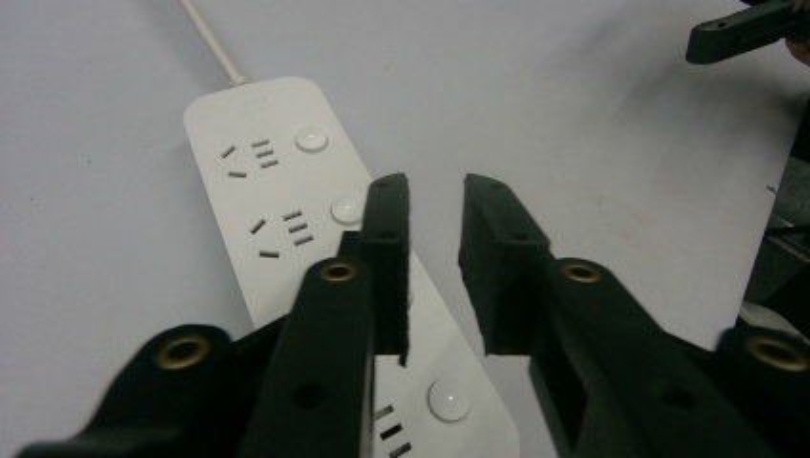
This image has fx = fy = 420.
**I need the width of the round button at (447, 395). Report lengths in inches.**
About 0.6 in

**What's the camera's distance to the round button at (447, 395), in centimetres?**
About 14.2 cm

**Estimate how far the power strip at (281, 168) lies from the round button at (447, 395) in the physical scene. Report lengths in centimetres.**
About 11.7 cm

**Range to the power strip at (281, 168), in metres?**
About 0.185 m

